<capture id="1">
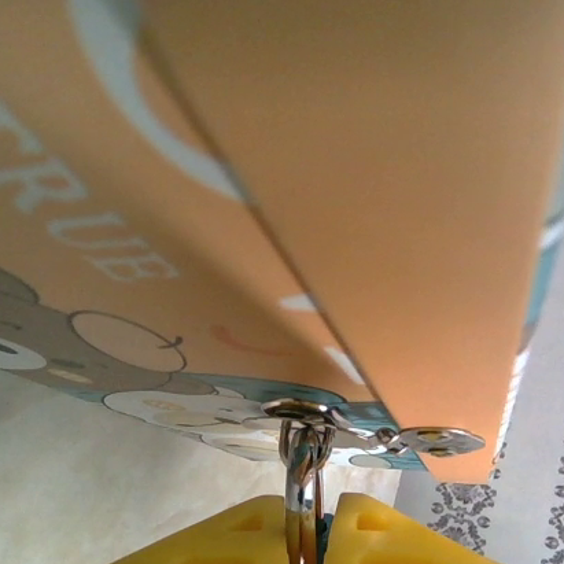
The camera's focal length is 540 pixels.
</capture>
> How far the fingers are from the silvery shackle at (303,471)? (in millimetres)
25 mm.
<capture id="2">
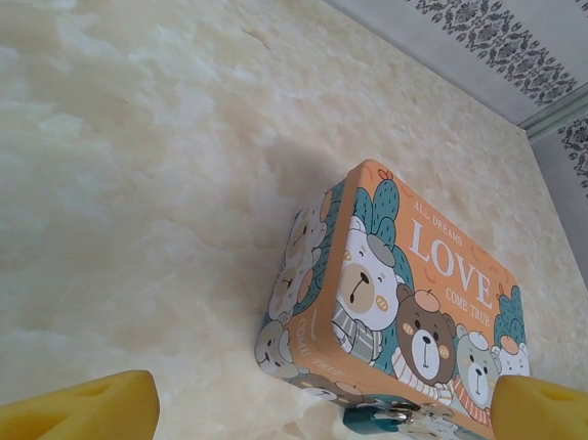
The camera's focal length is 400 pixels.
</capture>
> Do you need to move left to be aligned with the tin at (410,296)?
No.
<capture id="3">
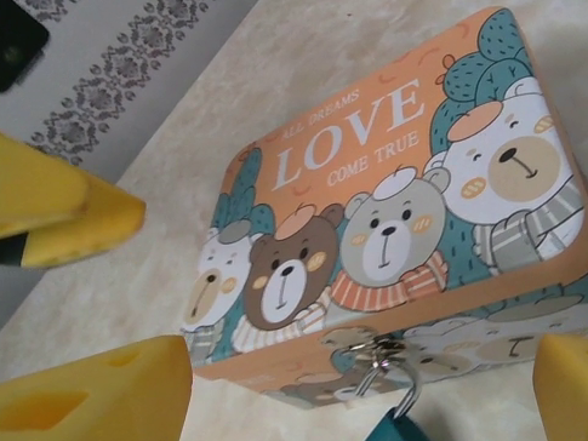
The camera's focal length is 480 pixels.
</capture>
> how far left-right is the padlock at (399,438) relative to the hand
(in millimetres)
Right by 14 mm.
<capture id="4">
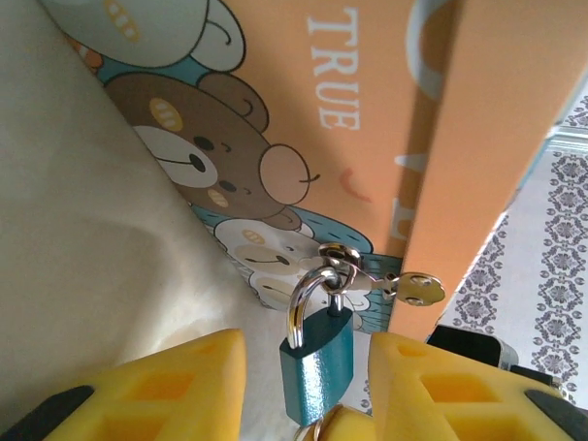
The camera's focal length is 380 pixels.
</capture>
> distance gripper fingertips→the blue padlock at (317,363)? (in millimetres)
9 mm.
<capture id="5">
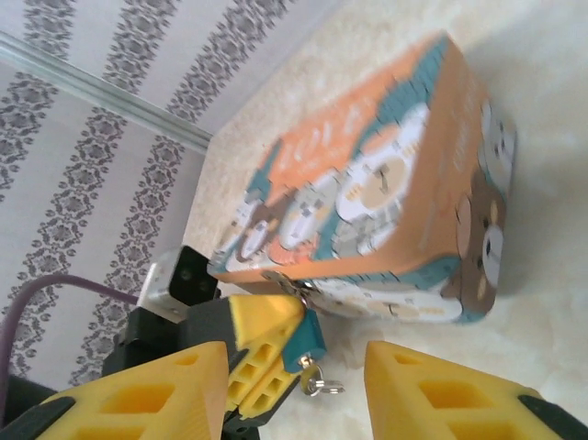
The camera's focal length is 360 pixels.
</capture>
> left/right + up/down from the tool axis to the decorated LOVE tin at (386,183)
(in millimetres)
Right by 37 mm, up by 23 mm.
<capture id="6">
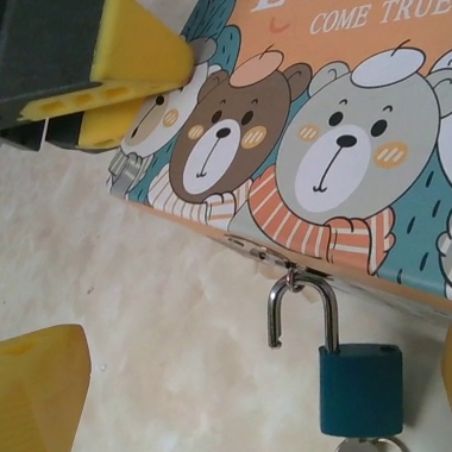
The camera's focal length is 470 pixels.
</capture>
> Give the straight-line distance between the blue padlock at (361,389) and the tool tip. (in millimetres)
48 mm.
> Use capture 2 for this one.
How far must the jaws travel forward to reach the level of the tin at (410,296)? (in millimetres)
120 mm.
